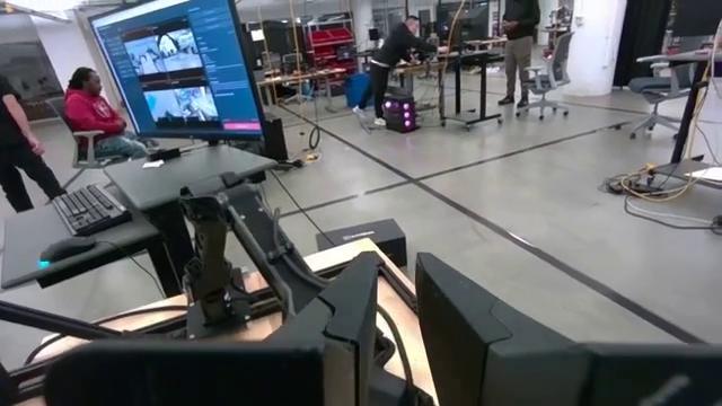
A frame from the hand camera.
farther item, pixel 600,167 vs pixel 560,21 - pixel 560,21
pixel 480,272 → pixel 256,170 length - 1.60 m
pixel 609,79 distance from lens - 5.59 m
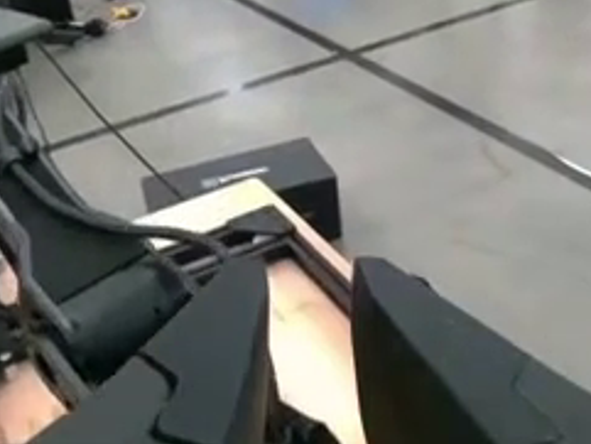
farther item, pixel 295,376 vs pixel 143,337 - pixel 295,376
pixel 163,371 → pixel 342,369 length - 0.67 m
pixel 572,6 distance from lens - 3.82 m
